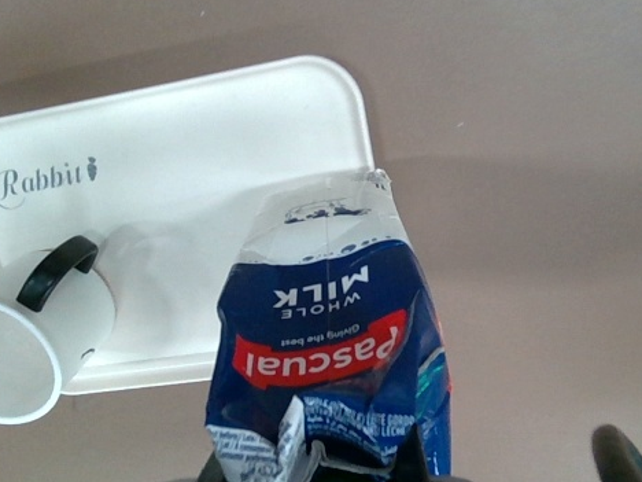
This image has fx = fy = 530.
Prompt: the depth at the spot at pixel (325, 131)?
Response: approx. 34.5 centimeters

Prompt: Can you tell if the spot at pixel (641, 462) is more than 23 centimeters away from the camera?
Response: no

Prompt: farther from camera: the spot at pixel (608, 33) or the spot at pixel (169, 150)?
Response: the spot at pixel (169, 150)

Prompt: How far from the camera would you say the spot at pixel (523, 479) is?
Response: approx. 44.3 centimeters

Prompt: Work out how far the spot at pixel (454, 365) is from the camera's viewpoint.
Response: approx. 40.7 centimeters

